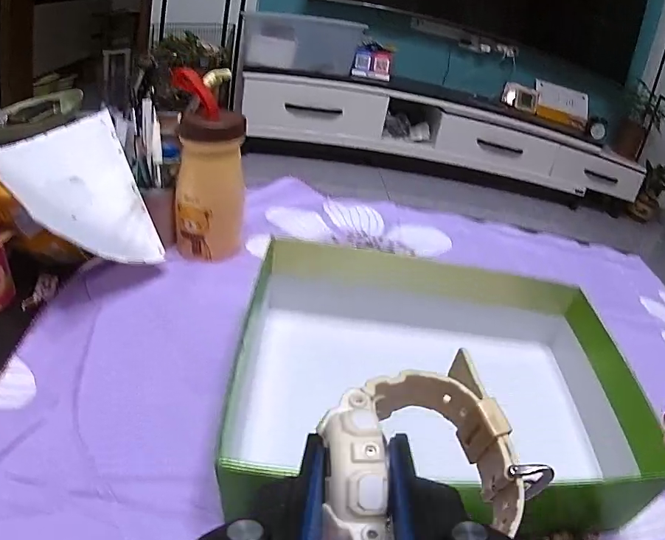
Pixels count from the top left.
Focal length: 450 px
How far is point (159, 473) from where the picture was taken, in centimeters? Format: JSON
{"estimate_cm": 24.0}
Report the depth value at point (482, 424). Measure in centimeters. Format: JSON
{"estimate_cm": 12.4}
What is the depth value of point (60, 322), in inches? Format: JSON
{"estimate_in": 13.1}
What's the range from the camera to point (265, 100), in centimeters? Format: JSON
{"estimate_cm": 175.1}
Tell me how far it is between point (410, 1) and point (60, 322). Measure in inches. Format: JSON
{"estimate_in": 78.3}
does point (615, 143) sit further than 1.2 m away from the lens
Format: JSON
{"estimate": true}
